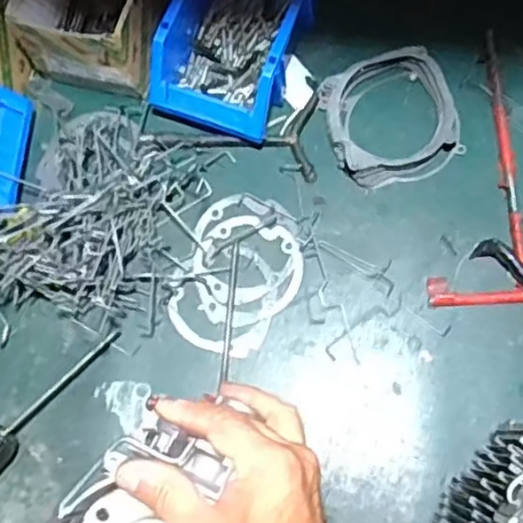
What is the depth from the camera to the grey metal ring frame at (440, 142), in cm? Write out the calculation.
Edges: (373, 56), (415, 181)
Actual span parallel to the image plane ≈ 12.7 cm
Span in the image = √((415 - 373)² + (181 - 56)²) = 132 px
Focal length ≈ 680 px
Distance = focal length × actual span / span in the image = 680 × 12.7 / 132 = 65.4 cm
